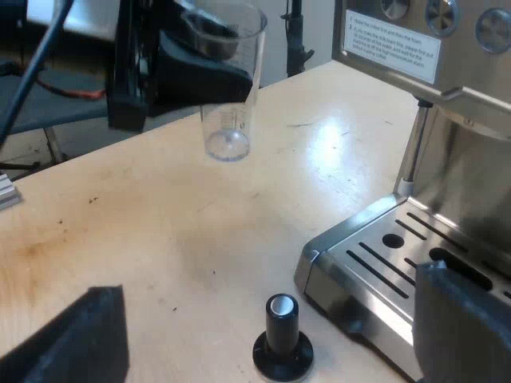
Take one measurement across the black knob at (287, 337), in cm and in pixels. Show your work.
Actual size ≈ 4.0 cm
Edges: (259, 337), (306, 337)
Size in the image = 306 − 259 = 47 px
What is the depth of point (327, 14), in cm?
167.2
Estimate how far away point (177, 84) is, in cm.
31.2
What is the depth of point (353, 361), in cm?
40.4
